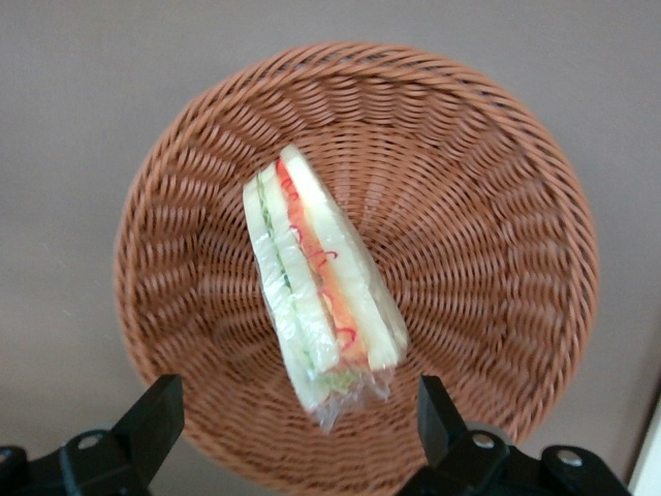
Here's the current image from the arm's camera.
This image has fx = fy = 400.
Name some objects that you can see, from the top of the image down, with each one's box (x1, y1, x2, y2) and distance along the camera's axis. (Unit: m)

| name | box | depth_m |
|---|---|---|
| brown wicker basket | [116, 43, 598, 495] | 0.274 |
| wrapped sandwich | [243, 146, 408, 431] | 0.178 |

